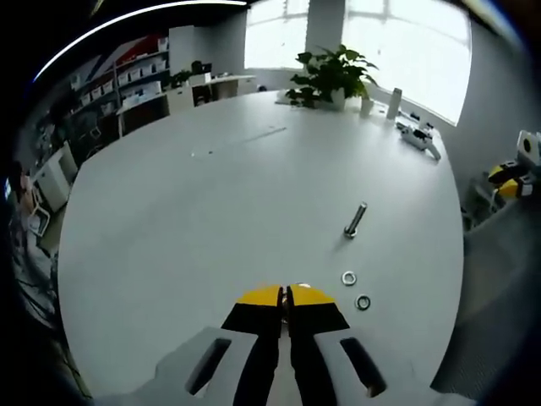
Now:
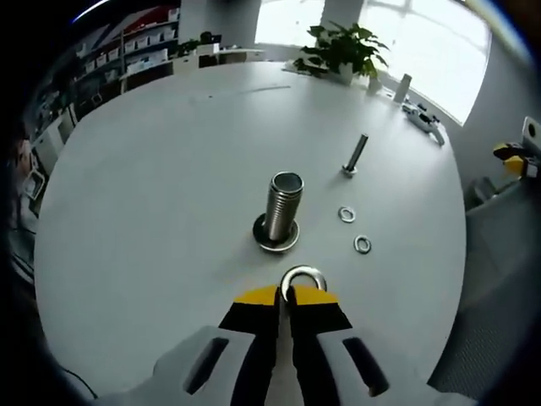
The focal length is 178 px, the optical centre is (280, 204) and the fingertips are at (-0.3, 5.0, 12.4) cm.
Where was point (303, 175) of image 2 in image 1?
[309, 237]
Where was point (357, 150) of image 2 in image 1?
[357, 217]
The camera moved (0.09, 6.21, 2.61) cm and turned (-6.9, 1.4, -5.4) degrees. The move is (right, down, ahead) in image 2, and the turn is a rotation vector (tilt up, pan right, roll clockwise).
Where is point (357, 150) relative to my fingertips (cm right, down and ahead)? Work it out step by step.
Same point in image 1: (357, 217)
Lens distortion: too large to triangulate
Depth by eye ≈ 19.0 cm
Right of the camera ≈ 9.1 cm
Down from the camera ≈ -6.3 cm
From the fingertips = (right, down, depth) - fingertips = (9.1, -6.3, 19.0) - (-0.3, 5.0, 12.4) = (9.4, -11.3, 6.6) cm
Between the fingers? no
